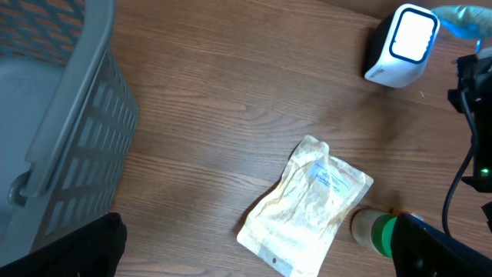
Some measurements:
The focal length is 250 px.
Which way and how far, on each of its three axes, should the hand travel to reach the basket at (x=69, y=110) (centimetres)?
=> Left: 11.2 centimeters, up: 2.0 centimeters, forward: 7.8 centimeters.
Tell me the gap between the fingertips and the green-lidded jar at (x=373, y=222). In centimetres, please.
=> 36.8 centimeters.
left or right to line up w/ the beige pouch at (x=294, y=219)?
=> Right.
Would the hand remain short of the beige pouch at (x=294, y=219) following a 10 centimeters forward move along its axis?
=> Yes.
